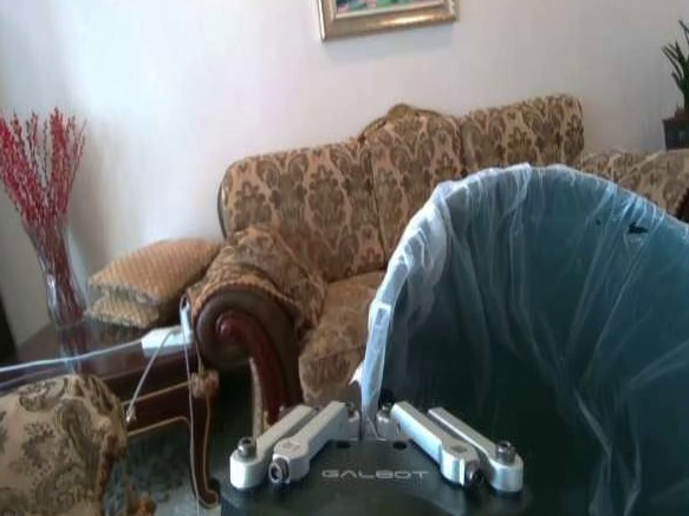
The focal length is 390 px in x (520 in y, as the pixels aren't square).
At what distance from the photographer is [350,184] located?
1965mm

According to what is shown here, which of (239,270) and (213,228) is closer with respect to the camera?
(239,270)

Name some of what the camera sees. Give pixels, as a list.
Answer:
- white bag liner [401,278]

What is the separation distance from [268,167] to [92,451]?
4.238 ft

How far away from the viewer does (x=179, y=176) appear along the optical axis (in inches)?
81.02

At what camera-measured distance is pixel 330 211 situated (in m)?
1.926

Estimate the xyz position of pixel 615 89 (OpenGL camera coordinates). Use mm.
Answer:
(1853, 868, -2635)

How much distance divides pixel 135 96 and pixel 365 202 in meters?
1.252

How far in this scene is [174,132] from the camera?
202.7 centimetres

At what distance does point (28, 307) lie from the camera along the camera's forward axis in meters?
1.977

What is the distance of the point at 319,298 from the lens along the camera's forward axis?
156.3cm

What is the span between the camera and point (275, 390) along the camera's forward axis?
135.4cm

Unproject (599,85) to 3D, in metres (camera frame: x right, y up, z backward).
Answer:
(1.727, 0.876, -2.605)

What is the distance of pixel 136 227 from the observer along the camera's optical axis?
203.7cm

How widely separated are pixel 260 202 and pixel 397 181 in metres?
0.713

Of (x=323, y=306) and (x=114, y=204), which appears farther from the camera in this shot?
(x=114, y=204)

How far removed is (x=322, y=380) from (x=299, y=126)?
123.0cm
